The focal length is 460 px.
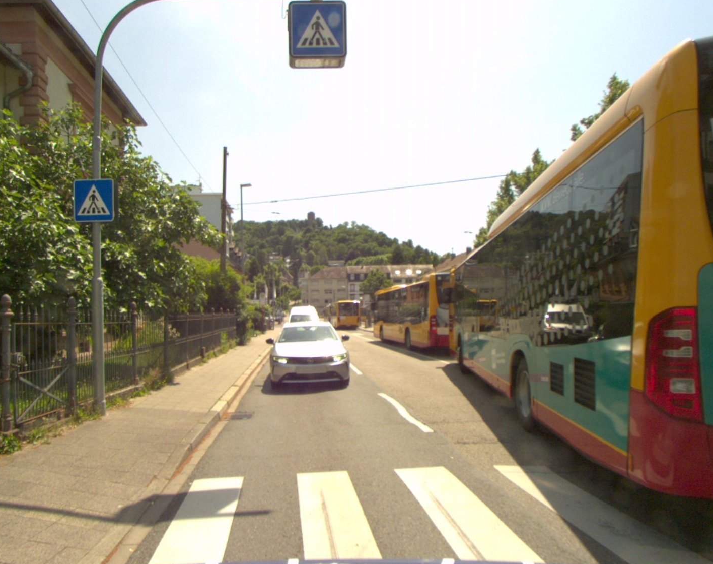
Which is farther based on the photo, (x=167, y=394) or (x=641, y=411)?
(x=167, y=394)

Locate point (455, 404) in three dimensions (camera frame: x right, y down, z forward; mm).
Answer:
(1665, 2201, 8284)

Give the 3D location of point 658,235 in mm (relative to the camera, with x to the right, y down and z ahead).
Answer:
(1710, -247, 3001)

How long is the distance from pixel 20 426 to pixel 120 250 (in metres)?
4.53

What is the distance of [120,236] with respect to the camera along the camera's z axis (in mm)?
9110

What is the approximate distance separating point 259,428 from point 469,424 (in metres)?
3.20

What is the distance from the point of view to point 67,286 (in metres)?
6.79

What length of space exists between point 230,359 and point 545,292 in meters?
13.0

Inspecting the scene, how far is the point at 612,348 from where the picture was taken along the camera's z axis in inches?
138

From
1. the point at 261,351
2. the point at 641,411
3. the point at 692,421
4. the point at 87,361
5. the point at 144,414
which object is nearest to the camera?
the point at 692,421

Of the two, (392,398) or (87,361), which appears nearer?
(392,398)

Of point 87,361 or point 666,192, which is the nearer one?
point 666,192

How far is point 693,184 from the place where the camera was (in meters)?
2.88

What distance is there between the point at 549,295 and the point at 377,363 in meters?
10.2

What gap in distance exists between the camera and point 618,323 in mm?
3402

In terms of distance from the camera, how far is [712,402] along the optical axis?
2758mm

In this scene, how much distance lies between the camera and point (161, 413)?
7.11 m

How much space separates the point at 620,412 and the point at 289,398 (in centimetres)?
679

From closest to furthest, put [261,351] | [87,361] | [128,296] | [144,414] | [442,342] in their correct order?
1. [144,414]
2. [128,296]
3. [87,361]
4. [442,342]
5. [261,351]

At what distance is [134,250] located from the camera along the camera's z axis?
9.17 metres

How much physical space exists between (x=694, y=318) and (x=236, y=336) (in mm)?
20749

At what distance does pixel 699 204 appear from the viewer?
9.40 ft

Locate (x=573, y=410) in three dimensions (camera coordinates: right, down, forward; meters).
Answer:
(1.82, 1.14, 4.19)
